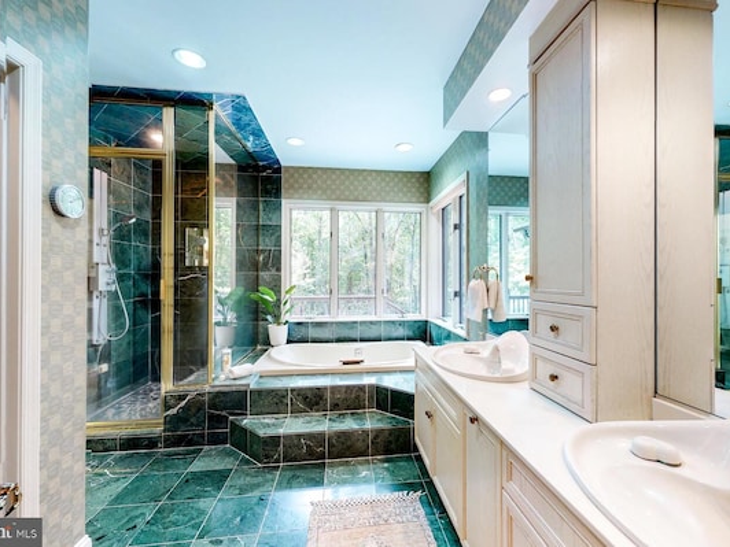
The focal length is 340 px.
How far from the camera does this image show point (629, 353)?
105 centimetres

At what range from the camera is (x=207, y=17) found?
1.80m

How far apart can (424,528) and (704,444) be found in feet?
4.46

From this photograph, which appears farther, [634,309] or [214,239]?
[214,239]

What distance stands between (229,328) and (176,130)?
1.78 m

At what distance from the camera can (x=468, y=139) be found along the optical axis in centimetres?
280

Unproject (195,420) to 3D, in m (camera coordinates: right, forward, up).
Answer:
(-1.25, 2.69, -1.10)

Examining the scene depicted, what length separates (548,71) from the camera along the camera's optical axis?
4.14 ft

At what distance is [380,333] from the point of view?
408 centimetres

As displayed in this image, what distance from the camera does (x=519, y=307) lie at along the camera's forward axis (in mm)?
2147

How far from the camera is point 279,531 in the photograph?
1767 millimetres

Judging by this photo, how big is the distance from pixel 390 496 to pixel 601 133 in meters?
2.06

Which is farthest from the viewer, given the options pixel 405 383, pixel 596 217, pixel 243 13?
pixel 405 383

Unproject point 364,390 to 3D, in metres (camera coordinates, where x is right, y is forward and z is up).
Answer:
(0.01, 2.70, -0.92)

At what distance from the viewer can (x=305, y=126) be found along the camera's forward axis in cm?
304

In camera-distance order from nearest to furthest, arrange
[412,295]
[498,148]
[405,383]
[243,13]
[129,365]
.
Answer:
1. [243,13]
2. [498,148]
3. [405,383]
4. [129,365]
5. [412,295]

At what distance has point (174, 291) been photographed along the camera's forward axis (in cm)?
281

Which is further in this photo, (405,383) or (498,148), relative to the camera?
(405,383)

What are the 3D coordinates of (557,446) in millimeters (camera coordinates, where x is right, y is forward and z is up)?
(544, 920, -485)

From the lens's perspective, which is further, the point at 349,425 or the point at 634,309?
the point at 349,425

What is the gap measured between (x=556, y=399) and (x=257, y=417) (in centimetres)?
219

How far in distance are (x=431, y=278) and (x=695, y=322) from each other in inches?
122

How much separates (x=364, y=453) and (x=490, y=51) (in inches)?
99.0
